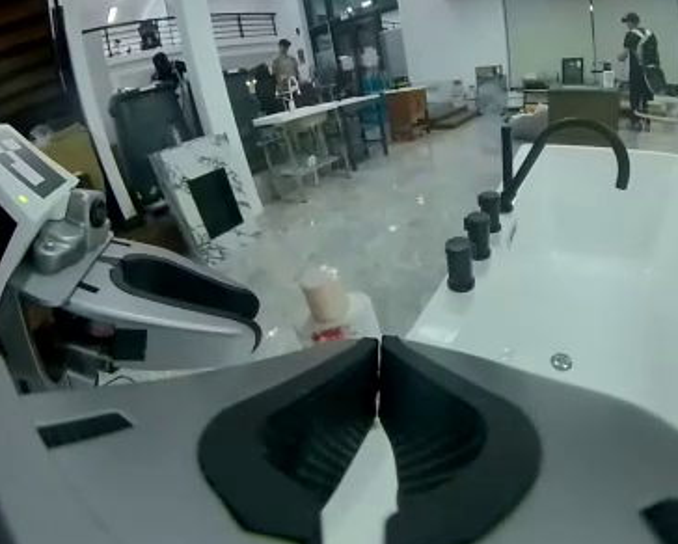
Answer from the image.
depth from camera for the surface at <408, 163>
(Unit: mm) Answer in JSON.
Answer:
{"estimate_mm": 2875}
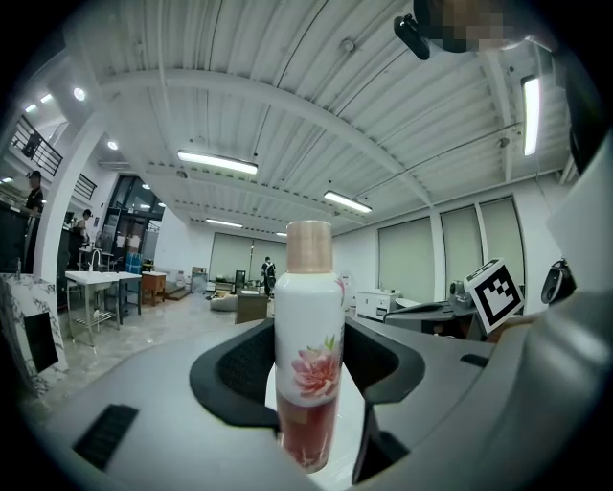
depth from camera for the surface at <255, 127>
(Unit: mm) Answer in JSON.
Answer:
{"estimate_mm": 1458}
